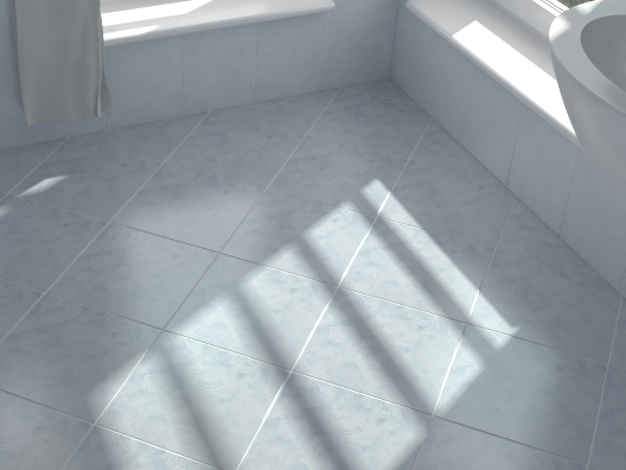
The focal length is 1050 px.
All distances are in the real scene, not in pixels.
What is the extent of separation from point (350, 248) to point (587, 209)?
62 cm

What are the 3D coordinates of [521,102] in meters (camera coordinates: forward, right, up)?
(2.97, 0.58, 0.37)

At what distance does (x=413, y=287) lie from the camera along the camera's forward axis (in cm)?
274

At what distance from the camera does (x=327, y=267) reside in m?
2.78

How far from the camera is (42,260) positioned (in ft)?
8.94

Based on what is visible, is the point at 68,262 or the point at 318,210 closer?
the point at 68,262

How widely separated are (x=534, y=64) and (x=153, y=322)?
132 cm

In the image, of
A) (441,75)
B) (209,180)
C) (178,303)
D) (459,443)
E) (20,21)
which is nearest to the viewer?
(459,443)

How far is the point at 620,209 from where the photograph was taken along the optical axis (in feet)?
8.83

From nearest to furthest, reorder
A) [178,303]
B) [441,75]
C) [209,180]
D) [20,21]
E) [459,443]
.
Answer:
[459,443], [178,303], [20,21], [209,180], [441,75]

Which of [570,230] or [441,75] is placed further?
[441,75]

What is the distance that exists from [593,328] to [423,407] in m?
0.53

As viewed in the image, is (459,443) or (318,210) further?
(318,210)

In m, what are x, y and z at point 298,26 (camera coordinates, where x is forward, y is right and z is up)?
(3.35, -0.05, 0.67)

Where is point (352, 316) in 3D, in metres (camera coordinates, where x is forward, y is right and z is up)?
(2.63, 0.10, -0.20)

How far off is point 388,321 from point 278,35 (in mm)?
1143

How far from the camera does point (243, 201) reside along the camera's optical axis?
2996 mm

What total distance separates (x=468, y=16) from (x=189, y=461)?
1.73 metres

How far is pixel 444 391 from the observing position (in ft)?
8.03

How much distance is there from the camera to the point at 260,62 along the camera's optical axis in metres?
3.37

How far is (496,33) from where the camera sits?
10.5 ft

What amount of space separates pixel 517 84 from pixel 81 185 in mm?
1266

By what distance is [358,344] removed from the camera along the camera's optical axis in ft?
8.37
